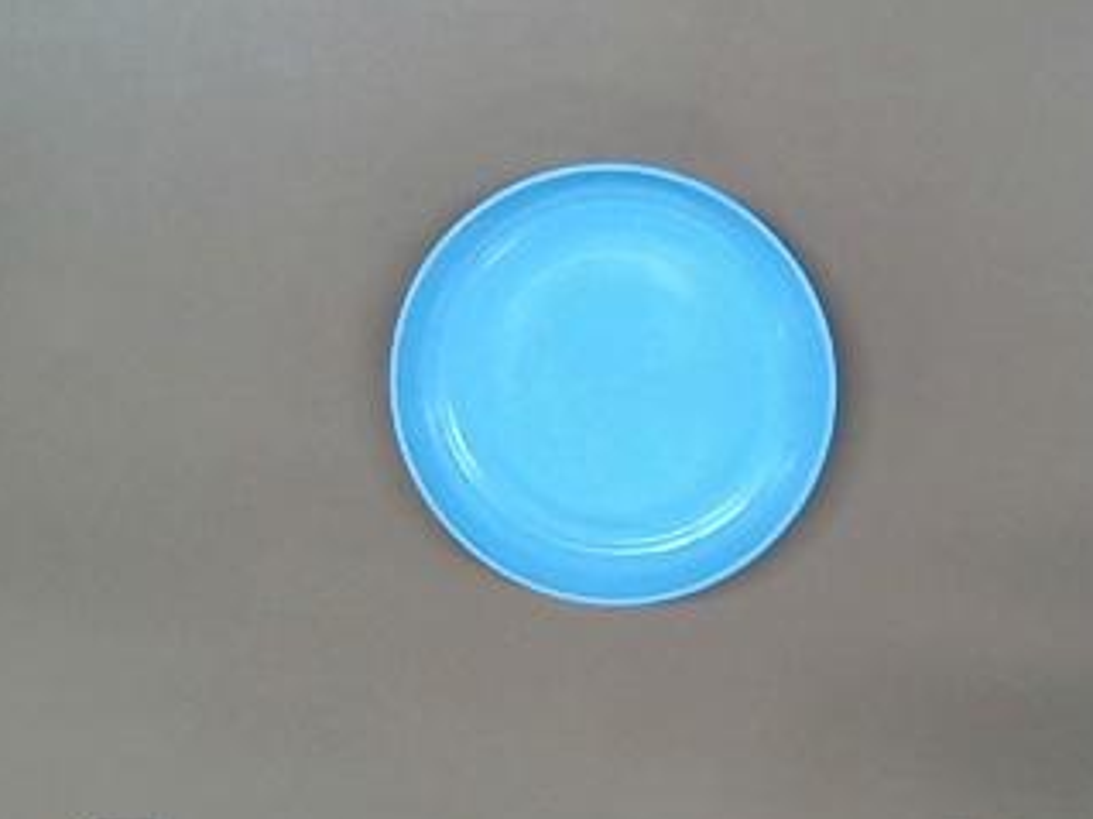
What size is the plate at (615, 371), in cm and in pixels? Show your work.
Physical size ≈ 19.9 cm
Edges: (392, 385), (834, 385)
Size in pixels = 834 − 392 = 442 px
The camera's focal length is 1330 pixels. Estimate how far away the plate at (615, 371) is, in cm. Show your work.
Depth = focal length × physical size / size in pixels = 1330 × 19.9 / 442 = 59.9 cm
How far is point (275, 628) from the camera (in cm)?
64.7
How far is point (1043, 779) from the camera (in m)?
0.631
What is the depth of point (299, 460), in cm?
63.1
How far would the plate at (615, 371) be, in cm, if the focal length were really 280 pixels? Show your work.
Depth = focal length × physical size / size in pixels = 280 × 19.9 / 442 = 12.6 cm
